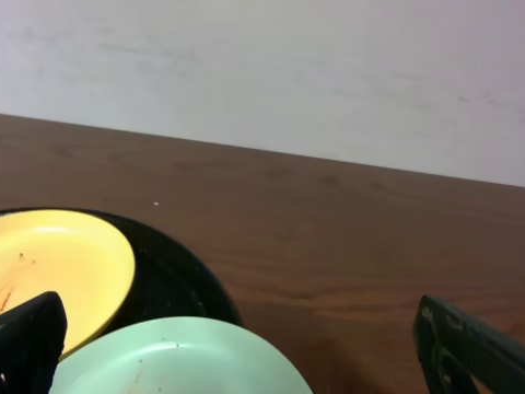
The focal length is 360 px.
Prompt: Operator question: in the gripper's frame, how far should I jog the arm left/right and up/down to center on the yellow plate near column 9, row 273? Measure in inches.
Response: The alignment correction needed for the yellow plate near column 9, row 273 in the end effector's frame is 7.9 in to the left and 4.7 in down.

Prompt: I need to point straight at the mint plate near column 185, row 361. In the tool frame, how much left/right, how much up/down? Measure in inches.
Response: The sideways and vertical offset from the gripper's axis to the mint plate near column 185, row 361 is 1.4 in to the left and 5.4 in down.

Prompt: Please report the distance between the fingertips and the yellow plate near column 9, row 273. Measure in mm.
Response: Right now, the yellow plate near column 9, row 273 is 296 mm from the gripper tips.

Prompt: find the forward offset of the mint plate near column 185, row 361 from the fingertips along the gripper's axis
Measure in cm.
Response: Along the gripper's pointing direction, the mint plate near column 185, row 361 lies ahead of the fingertips by 10.6 cm.

